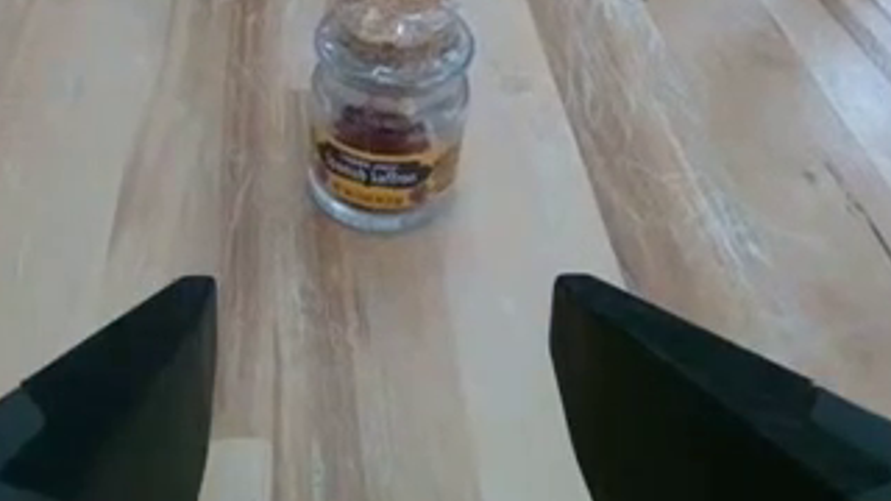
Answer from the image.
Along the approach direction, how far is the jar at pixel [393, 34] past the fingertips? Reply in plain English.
To be level with the jar at pixel [393, 34], the gripper must still advance 11.6 centimeters.

